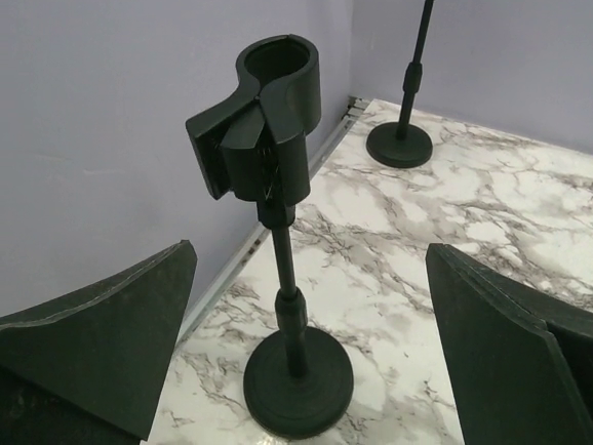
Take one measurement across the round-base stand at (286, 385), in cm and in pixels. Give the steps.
Real size ≈ 10.7 cm
Edges: (244, 391), (353, 376)
Size in the image = sqrt((353 - 244)^2 + (391 - 376)^2) = 110 px
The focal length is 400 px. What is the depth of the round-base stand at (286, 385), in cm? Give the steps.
Distance from the camera = focal length * real size / size in the image = 400 * 10.7 / 110 = 38.9 cm
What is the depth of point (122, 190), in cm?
34.2
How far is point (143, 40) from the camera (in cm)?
31.5
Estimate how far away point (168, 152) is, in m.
0.379
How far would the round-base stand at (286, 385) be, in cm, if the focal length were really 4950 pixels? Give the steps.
Distance from the camera = focal length * real size / size in the image = 4950 * 10.7 / 110 = 481.5 cm
